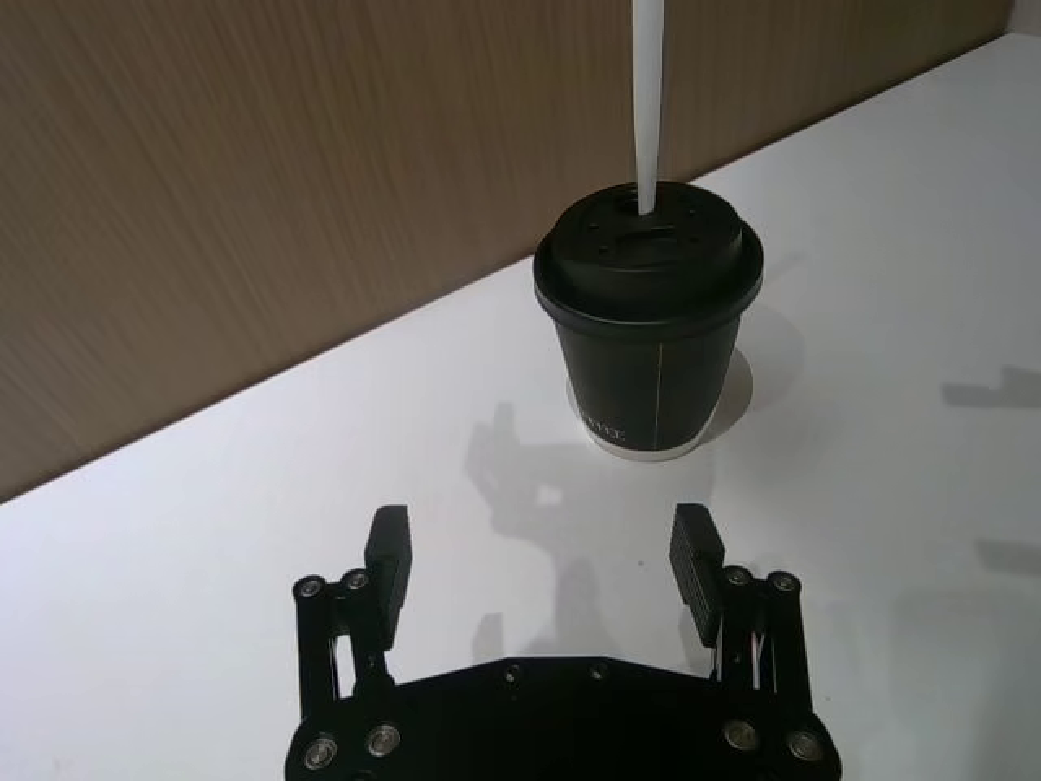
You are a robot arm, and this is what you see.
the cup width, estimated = 0.090 m
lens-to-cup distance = 0.233 m
